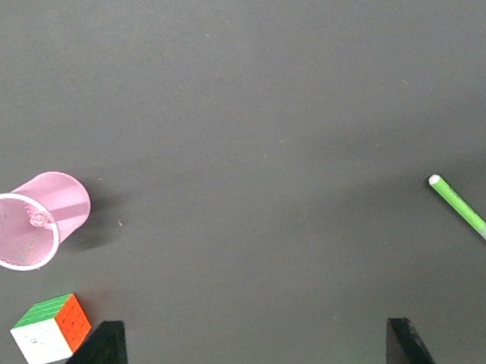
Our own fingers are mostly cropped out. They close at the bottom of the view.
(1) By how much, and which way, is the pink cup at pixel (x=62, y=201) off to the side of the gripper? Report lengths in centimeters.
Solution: Left: 24.6cm.
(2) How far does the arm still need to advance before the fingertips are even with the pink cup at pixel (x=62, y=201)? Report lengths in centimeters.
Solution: 34.6cm.
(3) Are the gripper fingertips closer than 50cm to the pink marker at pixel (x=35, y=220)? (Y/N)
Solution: Y.
